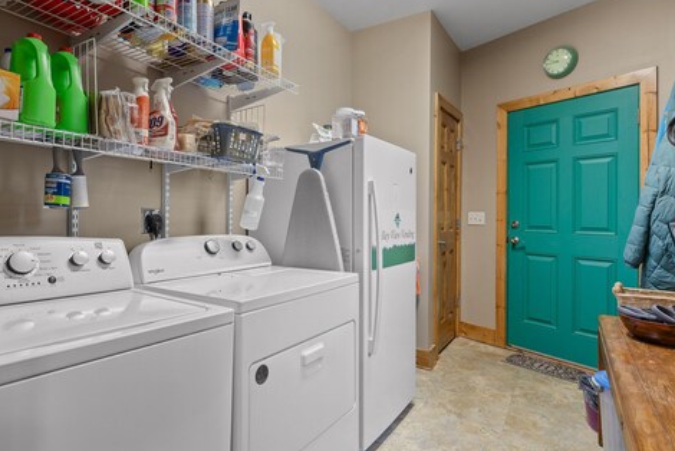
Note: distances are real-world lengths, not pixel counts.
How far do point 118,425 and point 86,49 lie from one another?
4.40ft

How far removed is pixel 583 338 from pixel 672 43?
2.13 meters

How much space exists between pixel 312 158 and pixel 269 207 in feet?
1.23

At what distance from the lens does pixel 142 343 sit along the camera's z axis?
0.84 meters

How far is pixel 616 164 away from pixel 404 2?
1.93 m

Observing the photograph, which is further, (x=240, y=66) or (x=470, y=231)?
(x=470, y=231)

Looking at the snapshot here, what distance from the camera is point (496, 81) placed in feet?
11.8

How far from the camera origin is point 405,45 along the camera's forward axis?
3.13m

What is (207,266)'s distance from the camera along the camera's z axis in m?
1.65

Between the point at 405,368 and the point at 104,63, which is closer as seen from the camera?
the point at 104,63

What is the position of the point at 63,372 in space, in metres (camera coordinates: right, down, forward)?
(-0.51, 0.27, 0.71)

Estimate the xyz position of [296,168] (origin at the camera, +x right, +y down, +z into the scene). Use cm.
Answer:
(-23, -31, 213)

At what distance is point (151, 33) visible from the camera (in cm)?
142

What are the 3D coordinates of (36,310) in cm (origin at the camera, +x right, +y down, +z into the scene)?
(-78, 22, 99)

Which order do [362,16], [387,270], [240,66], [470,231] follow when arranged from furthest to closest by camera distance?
[470,231] → [362,16] → [387,270] → [240,66]

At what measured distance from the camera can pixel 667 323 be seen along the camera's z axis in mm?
1443

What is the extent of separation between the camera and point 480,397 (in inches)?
103

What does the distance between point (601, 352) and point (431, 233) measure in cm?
127

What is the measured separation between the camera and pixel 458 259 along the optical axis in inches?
151

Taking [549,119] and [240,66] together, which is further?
[549,119]

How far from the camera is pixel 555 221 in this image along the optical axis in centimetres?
324

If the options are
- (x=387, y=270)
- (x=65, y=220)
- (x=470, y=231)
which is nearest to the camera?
(x=65, y=220)

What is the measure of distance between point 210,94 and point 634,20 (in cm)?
298
